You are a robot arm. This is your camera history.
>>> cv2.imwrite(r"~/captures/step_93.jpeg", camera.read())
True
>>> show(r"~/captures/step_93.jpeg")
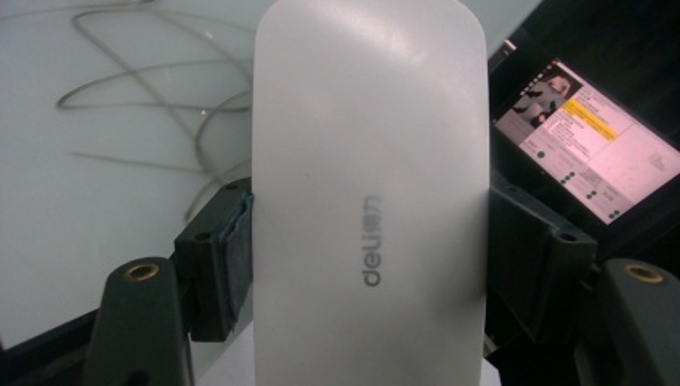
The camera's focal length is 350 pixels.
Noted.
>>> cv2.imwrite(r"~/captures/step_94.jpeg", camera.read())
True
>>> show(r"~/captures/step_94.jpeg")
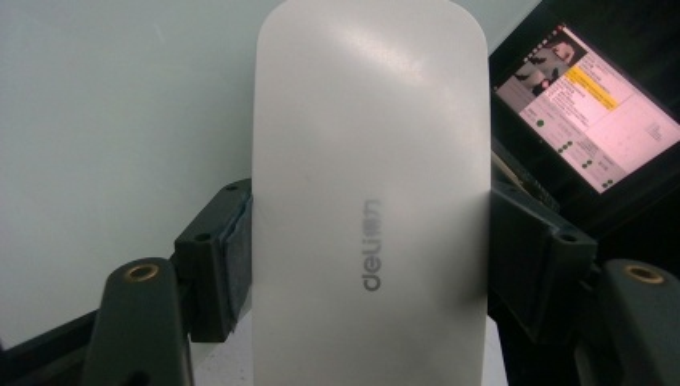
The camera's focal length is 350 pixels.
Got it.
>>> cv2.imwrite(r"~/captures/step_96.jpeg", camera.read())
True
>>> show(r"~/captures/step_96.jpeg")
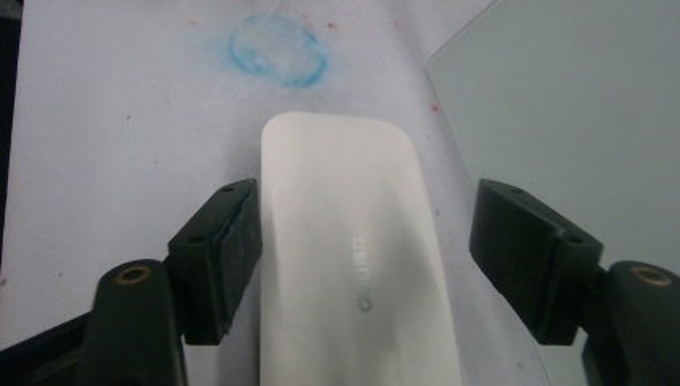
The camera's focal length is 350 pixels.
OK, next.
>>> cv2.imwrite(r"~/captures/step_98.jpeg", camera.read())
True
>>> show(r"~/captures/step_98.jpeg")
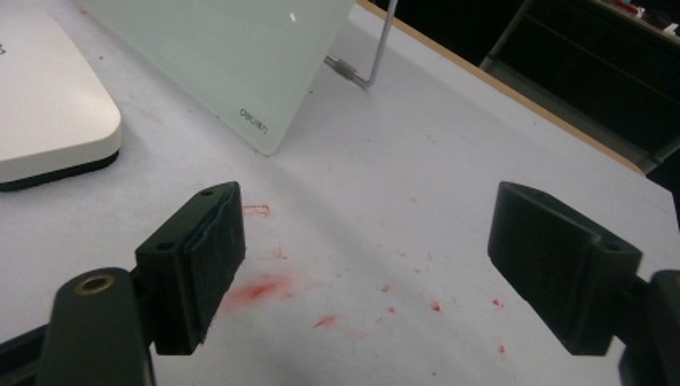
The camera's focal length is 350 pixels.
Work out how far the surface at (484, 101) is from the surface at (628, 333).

351 millimeters

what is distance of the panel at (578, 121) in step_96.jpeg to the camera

134 millimeters

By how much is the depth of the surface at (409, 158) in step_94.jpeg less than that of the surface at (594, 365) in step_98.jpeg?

97 millimeters

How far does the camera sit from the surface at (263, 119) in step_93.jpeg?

89 millimeters

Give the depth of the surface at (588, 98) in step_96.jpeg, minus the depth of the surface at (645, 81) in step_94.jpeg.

-1130 millimeters

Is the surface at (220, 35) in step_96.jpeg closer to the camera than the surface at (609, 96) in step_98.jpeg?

yes

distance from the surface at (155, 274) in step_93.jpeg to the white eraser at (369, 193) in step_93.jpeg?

50 millimeters

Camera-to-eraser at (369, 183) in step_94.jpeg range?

88 millimeters

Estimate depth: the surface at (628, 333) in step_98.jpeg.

66 millimeters

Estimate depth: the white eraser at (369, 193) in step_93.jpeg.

88 millimeters

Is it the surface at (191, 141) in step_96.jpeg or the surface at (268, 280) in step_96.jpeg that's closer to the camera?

the surface at (268, 280) in step_96.jpeg

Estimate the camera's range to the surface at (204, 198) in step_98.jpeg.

89 millimeters

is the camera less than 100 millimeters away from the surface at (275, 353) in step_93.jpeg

yes

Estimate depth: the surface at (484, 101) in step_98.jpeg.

378 millimeters

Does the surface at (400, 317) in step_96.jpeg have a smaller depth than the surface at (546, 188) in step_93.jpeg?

yes

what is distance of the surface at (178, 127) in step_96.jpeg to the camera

144 millimeters

